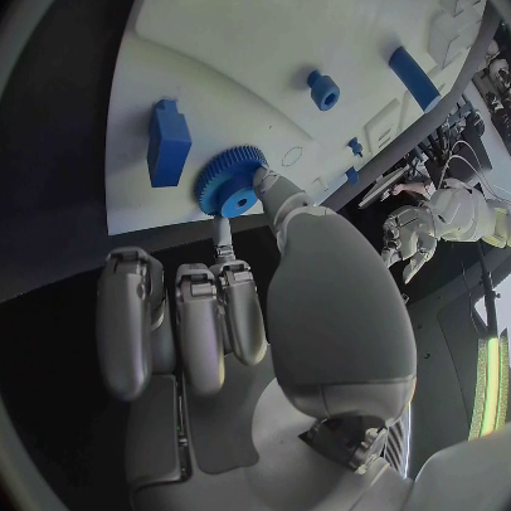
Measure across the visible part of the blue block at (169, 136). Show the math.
Real size ≈ 3.1 cm
Edge pixels: (169, 100), (169, 186)
Size in pixels = 186 - 100 = 86 px
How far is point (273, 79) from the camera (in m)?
0.061
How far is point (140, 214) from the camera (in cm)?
10.1
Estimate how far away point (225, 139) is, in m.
0.094
